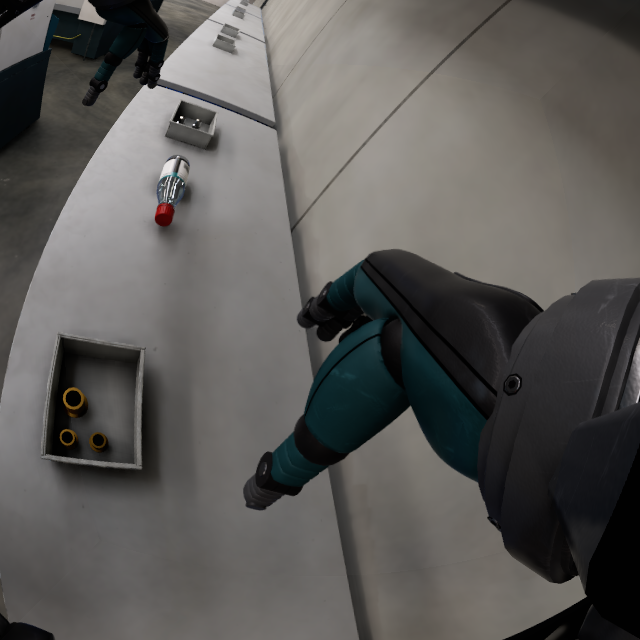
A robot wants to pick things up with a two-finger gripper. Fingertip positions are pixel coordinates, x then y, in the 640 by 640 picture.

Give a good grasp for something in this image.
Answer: [[148, 215], [176, 223]]

